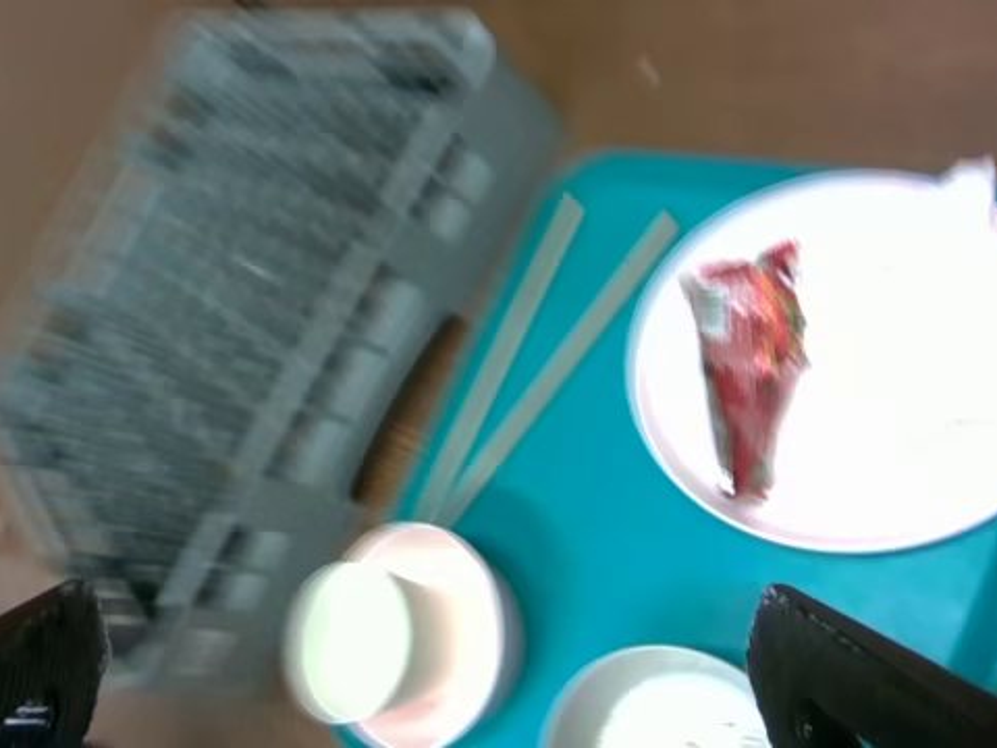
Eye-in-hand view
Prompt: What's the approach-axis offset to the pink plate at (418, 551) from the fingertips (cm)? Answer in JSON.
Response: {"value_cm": 24}

